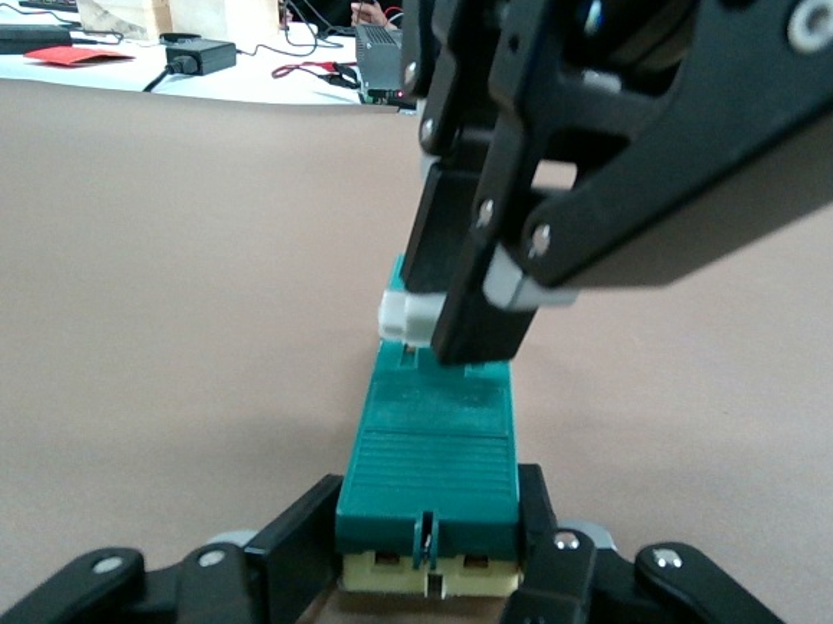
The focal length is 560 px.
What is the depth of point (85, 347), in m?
0.208
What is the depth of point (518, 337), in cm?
14.7
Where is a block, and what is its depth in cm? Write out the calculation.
Location: (235, 12)
Edge pixels: (171, 13), (278, 13)
Size in pixels = 278 - 171 = 107 px
Physical size ≈ 17.5 cm
Depth = focal length · physical size / size in pixels = 560 · 17.5 / 107 = 91.6 cm
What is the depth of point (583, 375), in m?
0.222
